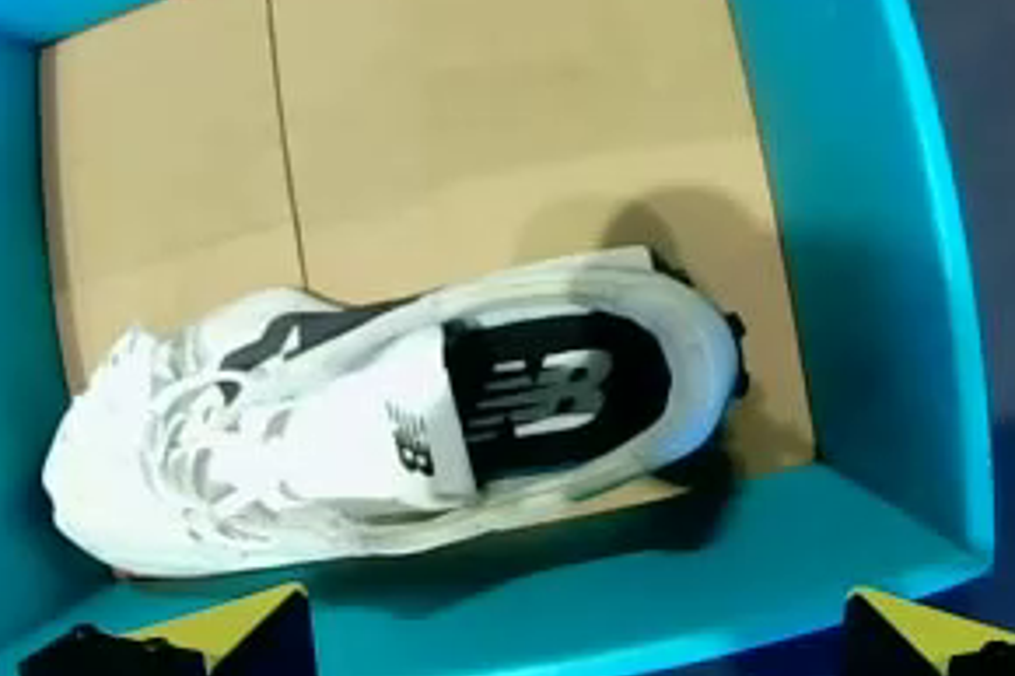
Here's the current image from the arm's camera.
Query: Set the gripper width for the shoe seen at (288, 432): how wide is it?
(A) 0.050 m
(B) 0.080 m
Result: B
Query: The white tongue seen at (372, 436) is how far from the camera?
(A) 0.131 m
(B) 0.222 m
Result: B
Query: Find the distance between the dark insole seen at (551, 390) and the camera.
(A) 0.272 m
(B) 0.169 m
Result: A
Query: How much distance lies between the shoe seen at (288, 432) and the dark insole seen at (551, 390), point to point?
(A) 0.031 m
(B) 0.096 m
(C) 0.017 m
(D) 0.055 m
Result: B
